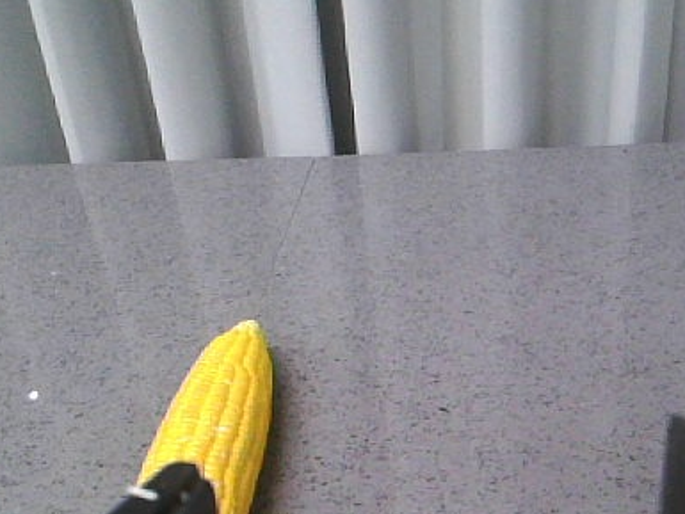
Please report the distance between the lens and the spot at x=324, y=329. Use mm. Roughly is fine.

543 mm

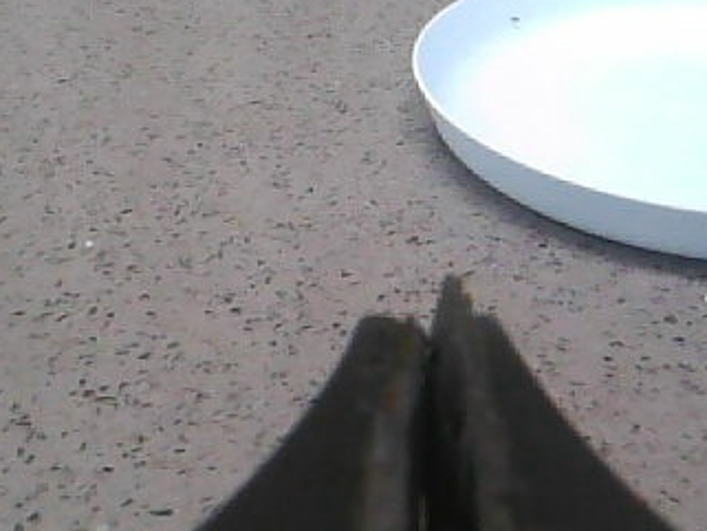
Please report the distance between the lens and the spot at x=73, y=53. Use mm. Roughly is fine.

385 mm

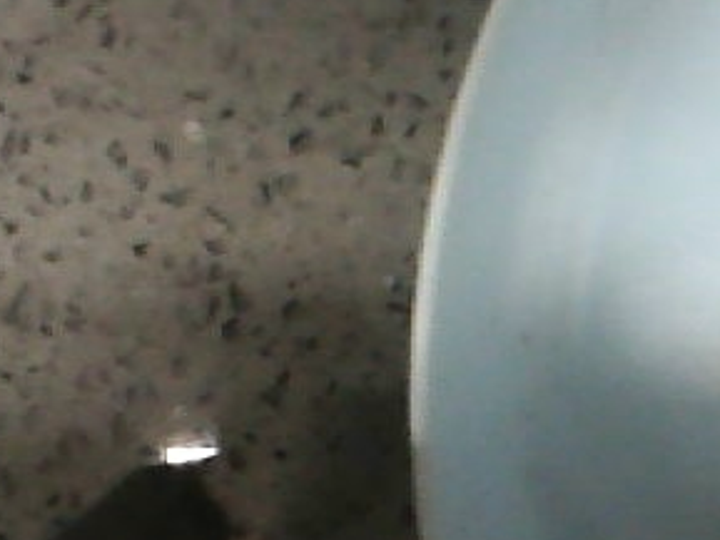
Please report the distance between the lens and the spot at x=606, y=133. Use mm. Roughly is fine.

119 mm

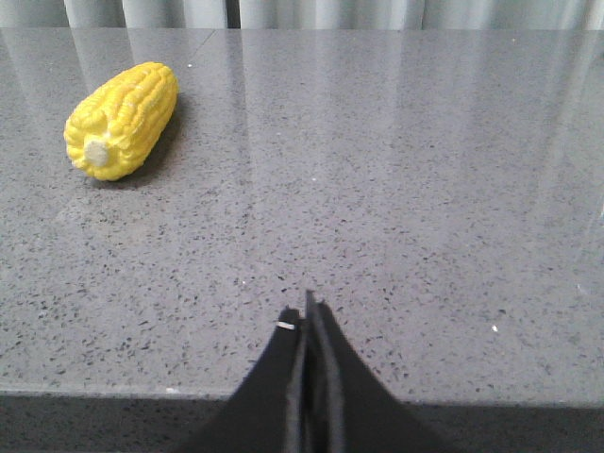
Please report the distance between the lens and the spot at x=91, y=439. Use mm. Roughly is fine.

176 mm

